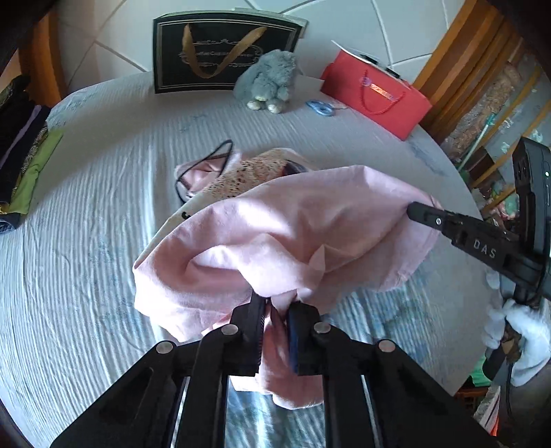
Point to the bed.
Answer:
[86,275]

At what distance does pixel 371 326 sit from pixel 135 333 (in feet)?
0.908

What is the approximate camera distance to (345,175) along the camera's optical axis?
0.540 feet

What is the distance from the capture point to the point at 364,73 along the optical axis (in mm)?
368

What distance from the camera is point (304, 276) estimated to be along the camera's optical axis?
0.335 feet

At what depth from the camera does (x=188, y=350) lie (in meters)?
0.069

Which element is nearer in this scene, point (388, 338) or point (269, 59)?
point (388, 338)

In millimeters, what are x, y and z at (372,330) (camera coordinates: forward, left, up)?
(230, -127, -123)

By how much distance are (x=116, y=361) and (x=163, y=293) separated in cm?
13.9

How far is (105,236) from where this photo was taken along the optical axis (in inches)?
7.83

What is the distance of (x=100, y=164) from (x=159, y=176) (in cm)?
11.9

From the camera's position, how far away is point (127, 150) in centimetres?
25.5

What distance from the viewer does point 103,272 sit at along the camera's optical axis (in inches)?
7.19

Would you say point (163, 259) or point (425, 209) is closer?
point (163, 259)

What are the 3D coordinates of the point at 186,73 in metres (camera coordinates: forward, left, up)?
(0.307, 0.172, 0.321)

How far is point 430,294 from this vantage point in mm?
278

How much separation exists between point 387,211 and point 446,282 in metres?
0.292

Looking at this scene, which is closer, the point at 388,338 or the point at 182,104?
the point at 388,338
